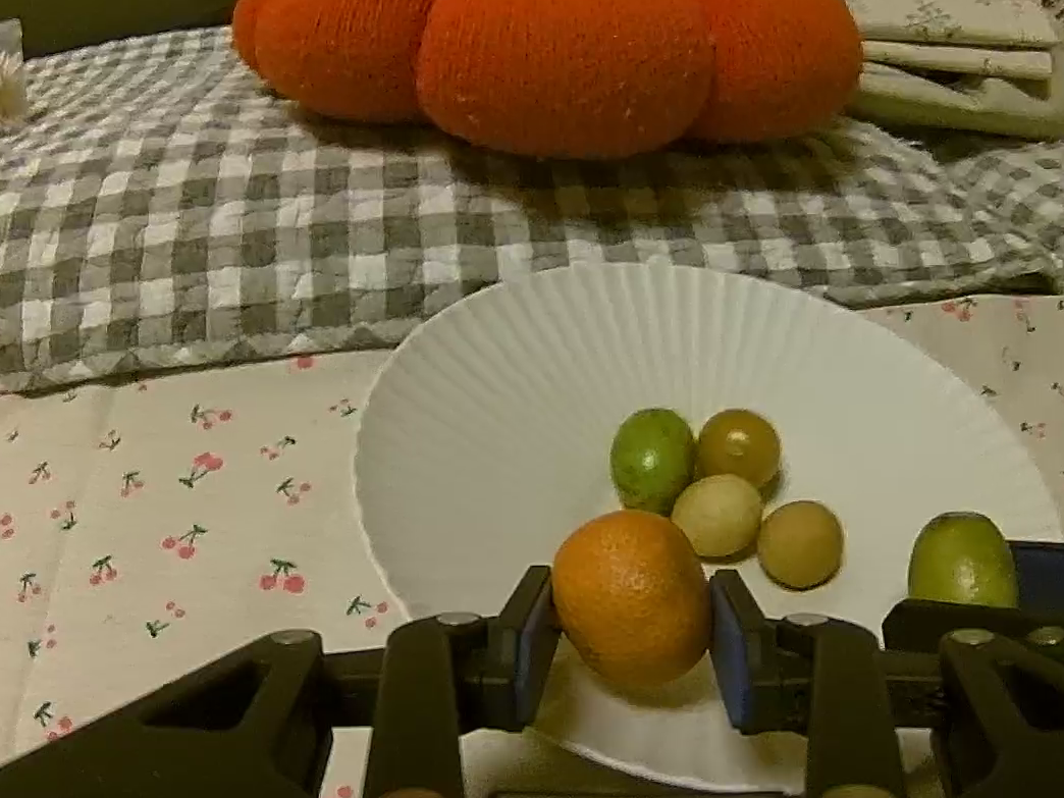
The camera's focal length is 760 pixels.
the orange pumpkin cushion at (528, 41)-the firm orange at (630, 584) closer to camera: the firm orange
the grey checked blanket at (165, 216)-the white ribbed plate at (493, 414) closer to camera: the white ribbed plate
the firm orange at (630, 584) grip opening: 1in
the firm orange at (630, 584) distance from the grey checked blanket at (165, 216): 11in
